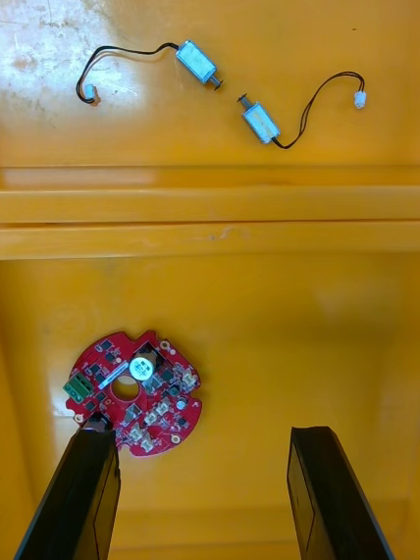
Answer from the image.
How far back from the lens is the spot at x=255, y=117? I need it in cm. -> 20.6 centimeters
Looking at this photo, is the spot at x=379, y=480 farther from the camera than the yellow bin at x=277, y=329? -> yes
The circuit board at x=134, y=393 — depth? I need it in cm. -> 26.8 centimeters
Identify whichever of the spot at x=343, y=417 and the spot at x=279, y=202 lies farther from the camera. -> the spot at x=343, y=417
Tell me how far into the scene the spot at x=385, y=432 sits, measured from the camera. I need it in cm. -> 29.5 centimeters
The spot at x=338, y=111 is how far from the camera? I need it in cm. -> 21.6 centimeters
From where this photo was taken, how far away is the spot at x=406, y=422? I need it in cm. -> 29.2 centimeters
